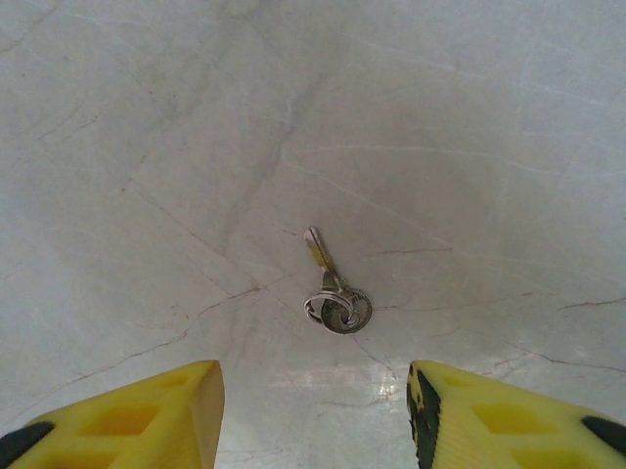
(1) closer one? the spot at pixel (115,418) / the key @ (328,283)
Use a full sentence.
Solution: Between the spot at pixel (115,418) and the key @ (328,283), the lens is nearest to the spot at pixel (115,418).
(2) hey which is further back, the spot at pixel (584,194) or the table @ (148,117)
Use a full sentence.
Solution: In this photo, of the spot at pixel (584,194) and the table @ (148,117), the more distant one is the table @ (148,117).
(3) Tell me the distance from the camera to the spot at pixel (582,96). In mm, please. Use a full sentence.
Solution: The camera's distance to the spot at pixel (582,96) comes out to 90 mm.
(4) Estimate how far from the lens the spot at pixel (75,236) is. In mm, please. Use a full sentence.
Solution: The photo places the spot at pixel (75,236) at a depth of 146 mm.
